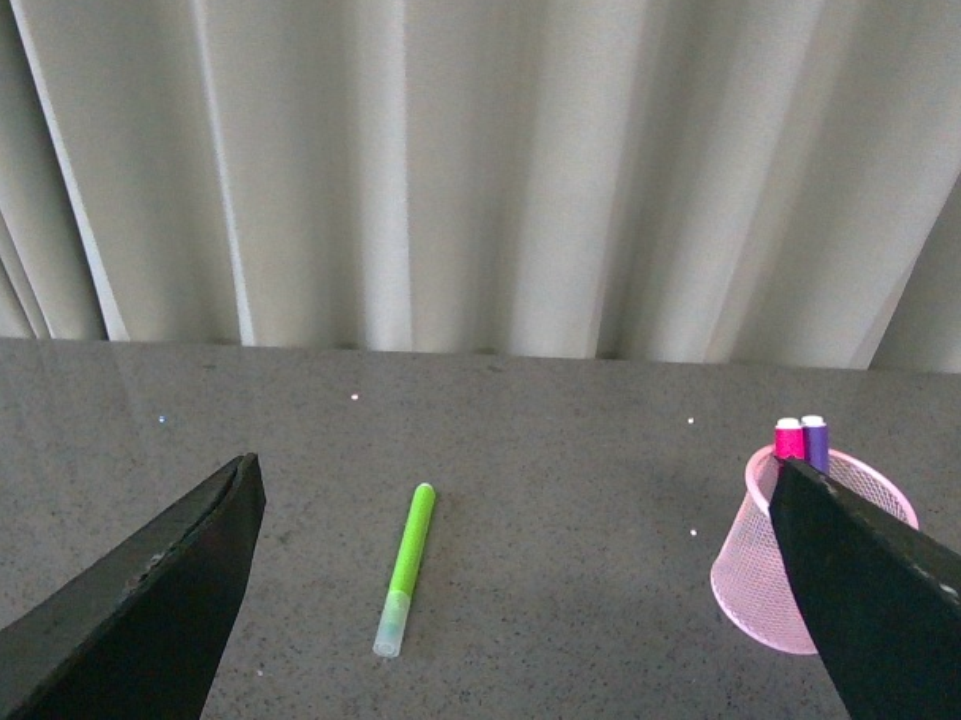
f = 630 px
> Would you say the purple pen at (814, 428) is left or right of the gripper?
Right.
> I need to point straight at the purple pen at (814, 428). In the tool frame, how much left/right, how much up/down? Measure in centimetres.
19.9 cm to the right / 15.1 cm down.
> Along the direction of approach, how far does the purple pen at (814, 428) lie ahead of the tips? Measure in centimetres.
Approx. 21.4 cm.
